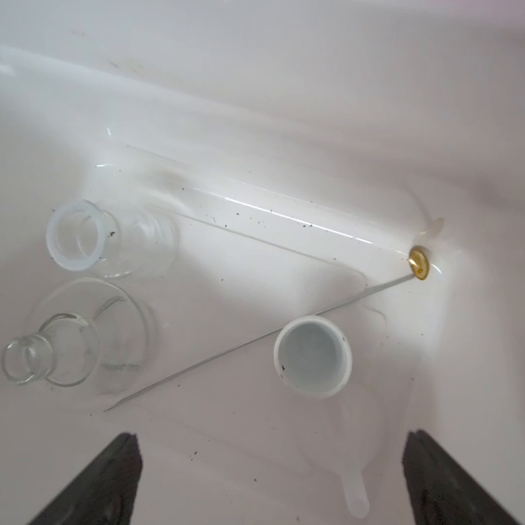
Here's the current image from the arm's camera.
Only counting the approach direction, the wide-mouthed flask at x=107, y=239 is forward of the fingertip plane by 9.5 centimeters.
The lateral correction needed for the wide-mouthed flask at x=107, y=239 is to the left.
